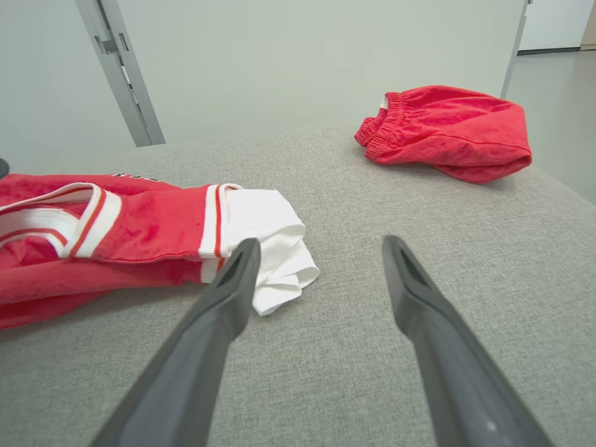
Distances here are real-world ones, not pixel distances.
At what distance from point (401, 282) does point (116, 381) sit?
0.595 ft

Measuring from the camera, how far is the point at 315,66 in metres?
0.760

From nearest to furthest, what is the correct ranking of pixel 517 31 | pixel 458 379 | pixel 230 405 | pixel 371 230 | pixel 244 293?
pixel 458 379 → pixel 244 293 → pixel 230 405 → pixel 371 230 → pixel 517 31

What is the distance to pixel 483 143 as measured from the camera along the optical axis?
0.286 m

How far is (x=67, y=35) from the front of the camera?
64.1 cm

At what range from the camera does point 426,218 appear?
26.8cm

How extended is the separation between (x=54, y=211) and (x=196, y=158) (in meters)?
0.199

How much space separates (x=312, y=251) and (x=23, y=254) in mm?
208

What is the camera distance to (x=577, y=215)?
0.265 meters

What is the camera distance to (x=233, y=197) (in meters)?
0.220

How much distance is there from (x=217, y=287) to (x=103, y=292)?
0.182m

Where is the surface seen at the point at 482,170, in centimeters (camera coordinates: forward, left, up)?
(29.5, -18.2, 5.2)

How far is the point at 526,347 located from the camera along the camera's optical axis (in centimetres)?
17.9

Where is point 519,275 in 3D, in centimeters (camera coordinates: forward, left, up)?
(21.7, -16.2, -3.9)

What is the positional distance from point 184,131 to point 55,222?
64.4 centimetres

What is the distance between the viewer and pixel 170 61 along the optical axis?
2.310ft

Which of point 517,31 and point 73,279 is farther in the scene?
point 517,31

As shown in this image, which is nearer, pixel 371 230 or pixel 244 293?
pixel 244 293

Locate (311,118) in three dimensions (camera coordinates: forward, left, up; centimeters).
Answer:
(82.6, -3.7, 28.1)

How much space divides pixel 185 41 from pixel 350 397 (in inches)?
30.47

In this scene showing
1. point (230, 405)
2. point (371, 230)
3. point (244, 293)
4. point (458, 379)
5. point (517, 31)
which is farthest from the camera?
point (517, 31)

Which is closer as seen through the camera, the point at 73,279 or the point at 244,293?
the point at 244,293

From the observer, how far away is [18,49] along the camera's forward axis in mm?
639
